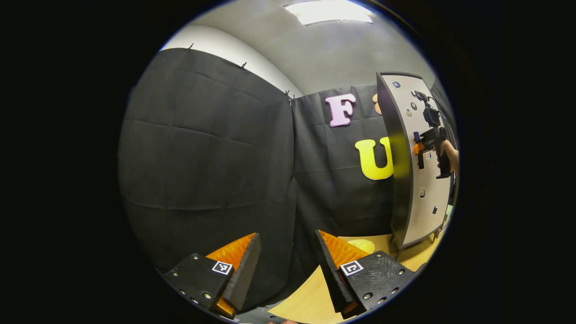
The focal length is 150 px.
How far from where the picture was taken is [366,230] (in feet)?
2.125

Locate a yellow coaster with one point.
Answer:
(362, 245)

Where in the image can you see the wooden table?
[310,292]
